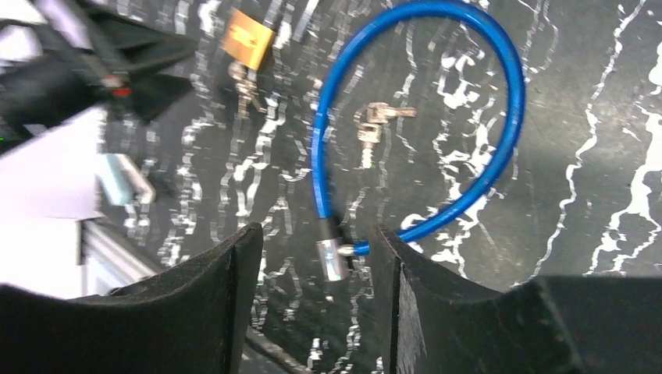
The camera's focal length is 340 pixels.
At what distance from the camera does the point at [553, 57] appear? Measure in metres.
0.230
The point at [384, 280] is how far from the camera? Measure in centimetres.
10.2
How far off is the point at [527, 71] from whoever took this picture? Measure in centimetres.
23.8
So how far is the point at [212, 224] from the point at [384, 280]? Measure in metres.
0.381
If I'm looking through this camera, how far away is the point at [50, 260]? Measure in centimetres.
62.1
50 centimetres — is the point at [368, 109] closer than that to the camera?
Yes.
